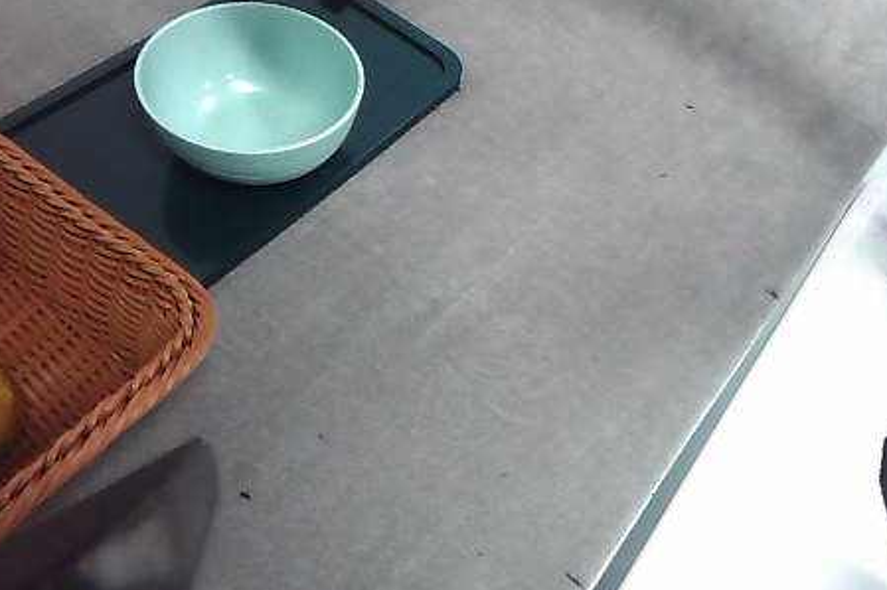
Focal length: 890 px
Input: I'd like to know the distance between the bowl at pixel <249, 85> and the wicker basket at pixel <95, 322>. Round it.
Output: About 19 cm
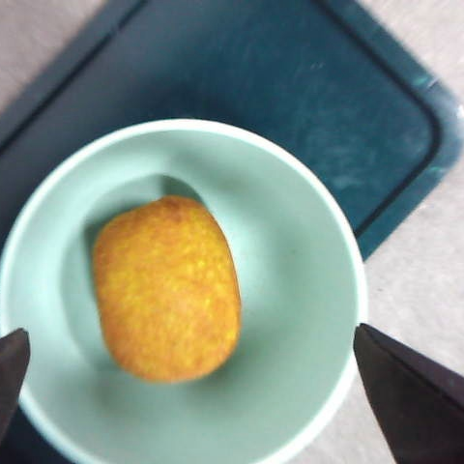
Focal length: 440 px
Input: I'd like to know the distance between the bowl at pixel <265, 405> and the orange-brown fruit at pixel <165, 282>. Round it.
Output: About 6 cm
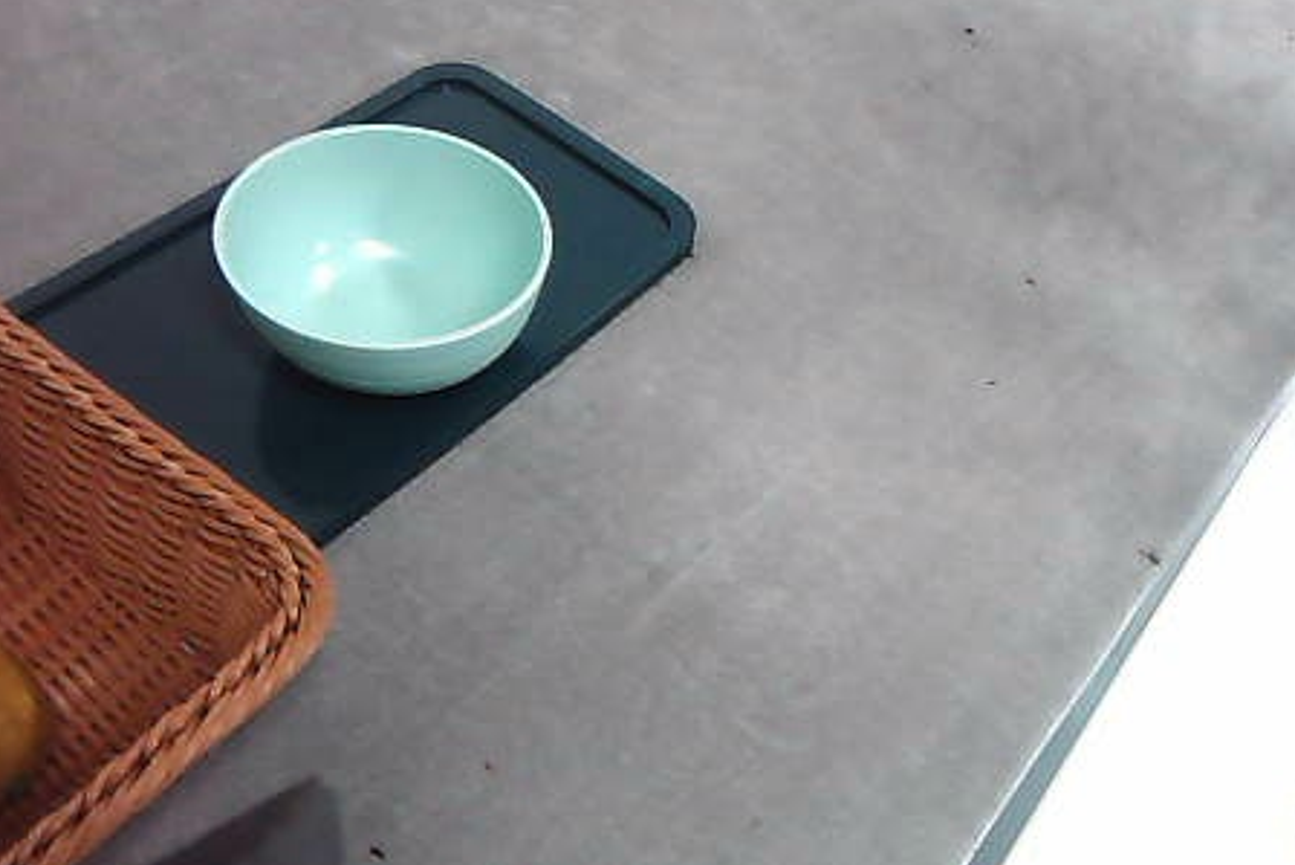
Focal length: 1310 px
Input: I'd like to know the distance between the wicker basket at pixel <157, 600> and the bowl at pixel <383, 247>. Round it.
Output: About 19 cm
